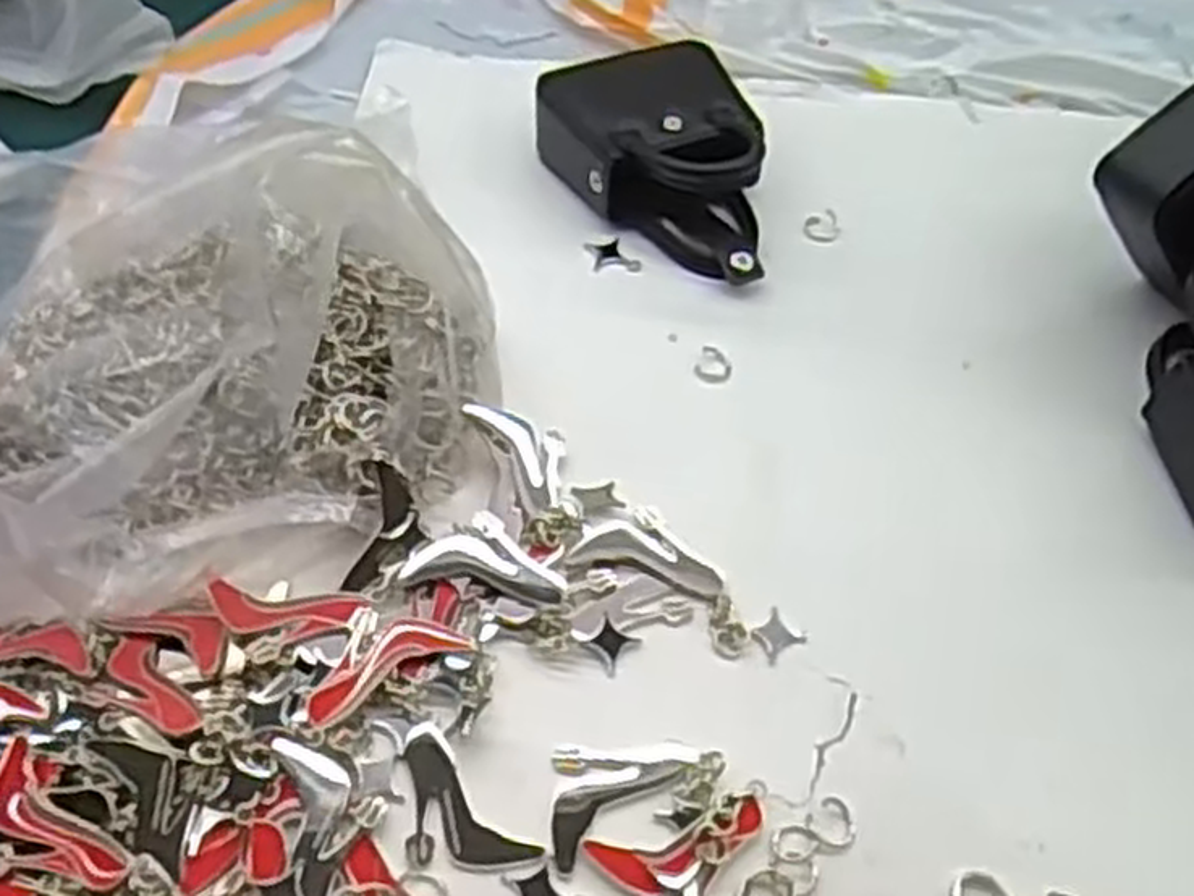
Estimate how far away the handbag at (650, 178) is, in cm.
46.4
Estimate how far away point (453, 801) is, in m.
0.311
